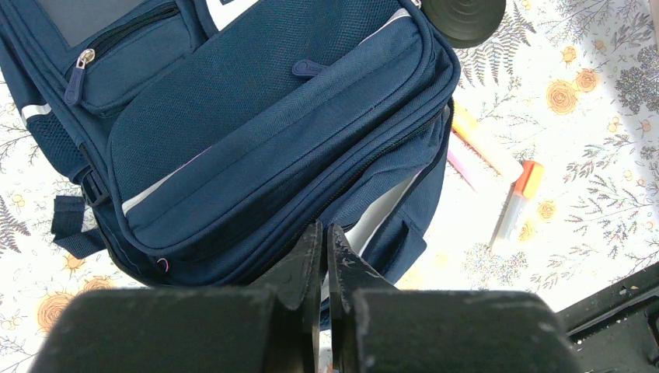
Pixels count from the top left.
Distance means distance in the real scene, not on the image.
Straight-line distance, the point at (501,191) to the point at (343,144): 294 millimetres.
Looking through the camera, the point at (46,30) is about 278 millimetres away.
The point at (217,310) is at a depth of 33 millimetres.
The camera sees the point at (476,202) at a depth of 388 millimetres.
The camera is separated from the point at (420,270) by 376 millimetres.
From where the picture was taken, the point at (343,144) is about 172 millimetres away.
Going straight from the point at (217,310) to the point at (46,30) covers 365 millimetres.
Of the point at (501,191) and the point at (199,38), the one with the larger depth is the point at (501,191).
